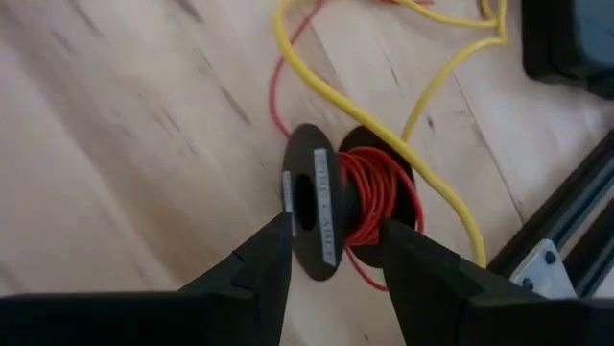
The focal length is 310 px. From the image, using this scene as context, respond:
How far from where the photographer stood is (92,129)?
0.136 meters

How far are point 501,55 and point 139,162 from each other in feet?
0.877

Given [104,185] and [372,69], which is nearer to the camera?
[104,185]

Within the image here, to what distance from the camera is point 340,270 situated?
0.179 m

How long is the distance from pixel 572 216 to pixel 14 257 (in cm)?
34.7

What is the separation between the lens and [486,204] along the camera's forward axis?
0.229 m

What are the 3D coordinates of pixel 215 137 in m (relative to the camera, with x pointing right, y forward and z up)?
(-0.047, 0.157, 0.018)

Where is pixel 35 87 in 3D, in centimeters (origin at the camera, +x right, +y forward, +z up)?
(-11.5, 12.9, 3.6)

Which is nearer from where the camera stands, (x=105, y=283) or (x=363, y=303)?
(x=105, y=283)

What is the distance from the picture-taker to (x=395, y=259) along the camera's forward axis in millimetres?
89

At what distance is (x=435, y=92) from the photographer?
21.5cm

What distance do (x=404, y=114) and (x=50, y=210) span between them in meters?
0.194

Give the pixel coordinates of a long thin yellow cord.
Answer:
[372, 122]

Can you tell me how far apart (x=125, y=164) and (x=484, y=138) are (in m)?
0.234

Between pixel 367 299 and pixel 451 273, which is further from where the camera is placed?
pixel 367 299

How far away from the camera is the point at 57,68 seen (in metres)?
0.132

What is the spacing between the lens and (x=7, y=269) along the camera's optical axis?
123 mm

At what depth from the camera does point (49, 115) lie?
0.131 metres
